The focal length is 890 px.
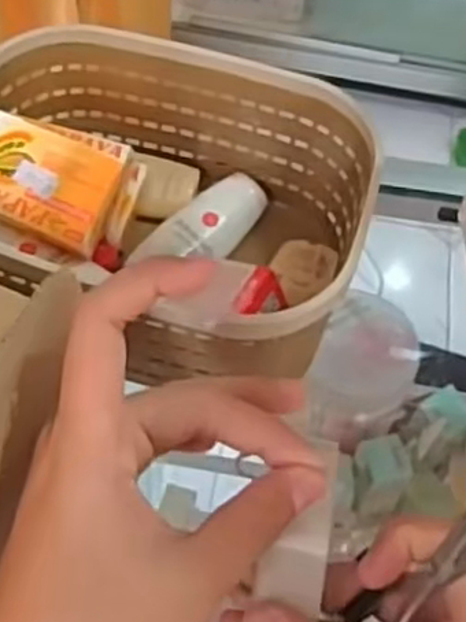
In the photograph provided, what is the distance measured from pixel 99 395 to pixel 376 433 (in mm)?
383

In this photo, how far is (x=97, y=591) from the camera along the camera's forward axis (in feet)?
0.903

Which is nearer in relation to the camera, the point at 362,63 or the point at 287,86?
the point at 287,86

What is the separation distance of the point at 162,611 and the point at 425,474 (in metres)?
0.416

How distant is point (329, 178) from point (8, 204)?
17.8 centimetres

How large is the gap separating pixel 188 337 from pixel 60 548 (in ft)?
0.508

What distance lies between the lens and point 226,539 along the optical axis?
0.971 ft

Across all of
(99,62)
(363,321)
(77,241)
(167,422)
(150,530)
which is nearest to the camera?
(150,530)

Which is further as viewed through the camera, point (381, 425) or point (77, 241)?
point (381, 425)

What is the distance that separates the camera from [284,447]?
31.7 cm

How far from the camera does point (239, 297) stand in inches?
17.46

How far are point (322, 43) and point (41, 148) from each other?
63.43 inches

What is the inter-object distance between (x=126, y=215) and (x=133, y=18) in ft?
3.606

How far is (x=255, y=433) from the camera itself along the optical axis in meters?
0.315

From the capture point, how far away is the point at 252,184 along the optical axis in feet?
1.708

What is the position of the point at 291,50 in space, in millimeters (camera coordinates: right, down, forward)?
(131, -585, 1954)

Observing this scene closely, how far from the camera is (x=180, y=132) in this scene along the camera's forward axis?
52.1 centimetres

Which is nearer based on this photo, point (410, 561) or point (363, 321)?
point (410, 561)

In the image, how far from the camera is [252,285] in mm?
449

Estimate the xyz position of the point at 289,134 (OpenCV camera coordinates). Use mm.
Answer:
(32, -98, 491)

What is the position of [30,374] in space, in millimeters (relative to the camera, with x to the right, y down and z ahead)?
(-72, 22, 314)

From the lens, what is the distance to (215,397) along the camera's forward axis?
31.1 cm

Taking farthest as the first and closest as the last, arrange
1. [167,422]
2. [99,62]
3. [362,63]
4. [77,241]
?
[362,63] > [99,62] > [77,241] > [167,422]
